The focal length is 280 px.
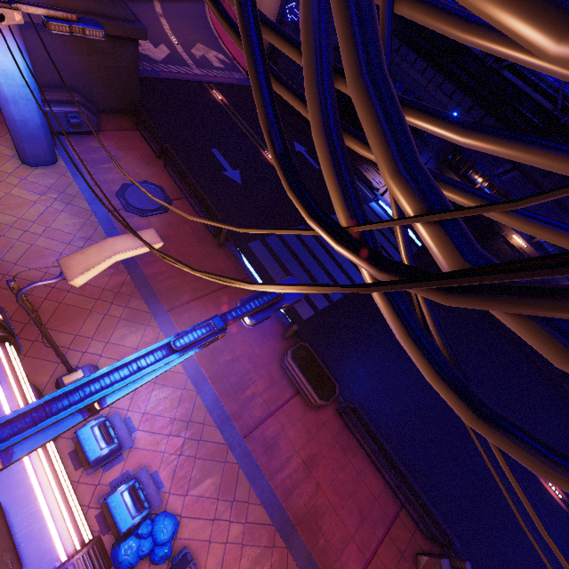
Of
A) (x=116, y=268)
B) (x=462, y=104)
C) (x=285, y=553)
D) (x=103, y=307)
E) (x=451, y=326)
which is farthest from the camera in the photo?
(x=462, y=104)

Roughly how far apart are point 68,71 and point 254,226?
10282 mm

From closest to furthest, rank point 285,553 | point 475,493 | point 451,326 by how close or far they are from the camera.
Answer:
1. point 285,553
2. point 475,493
3. point 451,326

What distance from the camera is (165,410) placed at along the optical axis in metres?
8.57

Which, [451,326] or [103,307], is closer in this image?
[103,307]

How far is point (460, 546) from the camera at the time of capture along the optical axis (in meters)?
9.92

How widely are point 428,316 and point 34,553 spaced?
196 inches

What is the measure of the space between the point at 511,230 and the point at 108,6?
24567 millimetres

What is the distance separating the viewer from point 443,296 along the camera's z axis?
1.26 m

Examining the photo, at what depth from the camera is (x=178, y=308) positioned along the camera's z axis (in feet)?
34.2

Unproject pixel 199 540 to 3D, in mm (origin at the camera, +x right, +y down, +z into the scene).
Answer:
(-2185, 6600, 7320)

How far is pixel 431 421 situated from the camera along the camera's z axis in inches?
481

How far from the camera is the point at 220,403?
9.24 m

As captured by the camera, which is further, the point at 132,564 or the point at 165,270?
the point at 165,270

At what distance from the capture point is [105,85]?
1355cm

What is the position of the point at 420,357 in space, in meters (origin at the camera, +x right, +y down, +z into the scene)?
(0.95, 0.51, 1.99)

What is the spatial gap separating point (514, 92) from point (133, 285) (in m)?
22.6

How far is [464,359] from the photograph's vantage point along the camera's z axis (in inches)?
595

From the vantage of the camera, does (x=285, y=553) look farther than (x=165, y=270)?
No

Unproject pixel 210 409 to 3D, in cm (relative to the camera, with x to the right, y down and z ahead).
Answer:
(-235, 396, 902)

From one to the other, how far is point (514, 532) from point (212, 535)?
11697 millimetres

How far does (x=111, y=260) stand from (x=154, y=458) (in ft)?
21.3

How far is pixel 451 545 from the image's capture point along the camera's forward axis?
8.69 metres
